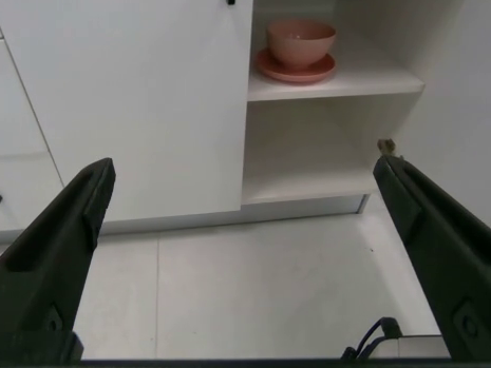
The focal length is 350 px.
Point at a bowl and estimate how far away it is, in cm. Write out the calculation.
Position in the image: (304, 42)
Edges: (267, 44), (332, 44)
Apparent span = 332 - 267 = 65 px
Physical span ≈ 12.9 cm
Distance from the camera = focal length * physical span / apparent span = 350 * 12.9 / 65 = 69.5 cm
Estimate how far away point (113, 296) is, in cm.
78.5
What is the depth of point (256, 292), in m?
0.80
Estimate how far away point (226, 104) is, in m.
0.65
